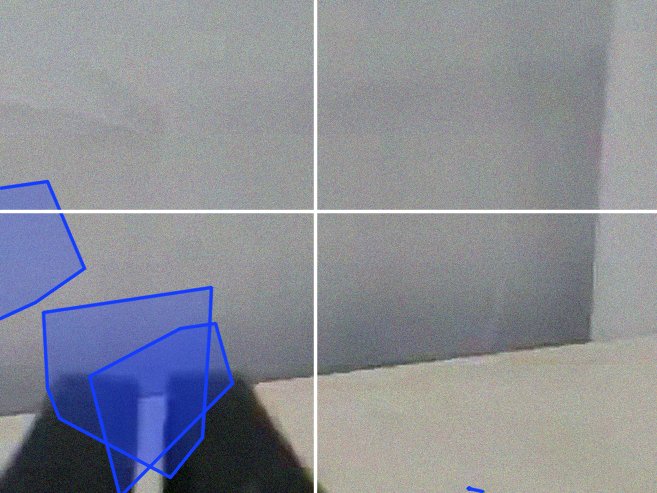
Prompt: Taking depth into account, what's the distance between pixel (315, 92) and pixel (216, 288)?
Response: 112 millimetres

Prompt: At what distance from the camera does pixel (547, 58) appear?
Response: 707 millimetres

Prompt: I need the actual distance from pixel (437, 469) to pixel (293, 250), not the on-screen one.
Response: 149 millimetres

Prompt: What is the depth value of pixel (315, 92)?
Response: 693 millimetres

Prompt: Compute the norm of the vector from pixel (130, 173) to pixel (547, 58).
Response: 208 millimetres

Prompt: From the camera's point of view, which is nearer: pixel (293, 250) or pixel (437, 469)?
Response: pixel (437, 469)

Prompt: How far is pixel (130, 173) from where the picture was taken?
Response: 691 millimetres

